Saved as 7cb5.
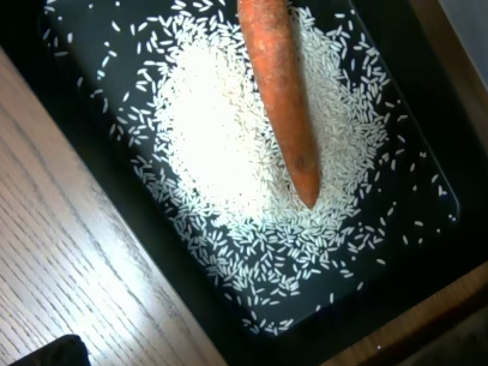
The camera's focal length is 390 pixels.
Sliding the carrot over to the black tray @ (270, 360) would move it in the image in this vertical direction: down.
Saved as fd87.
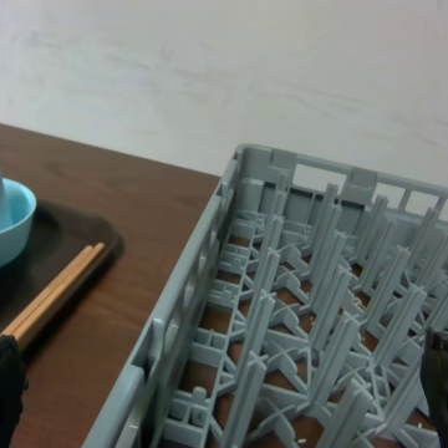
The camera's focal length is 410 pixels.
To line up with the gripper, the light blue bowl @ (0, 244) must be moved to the right in this image.
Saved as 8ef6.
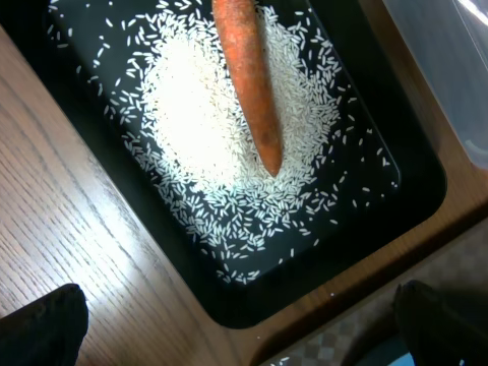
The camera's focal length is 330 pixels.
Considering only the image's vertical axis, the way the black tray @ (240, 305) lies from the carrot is down.
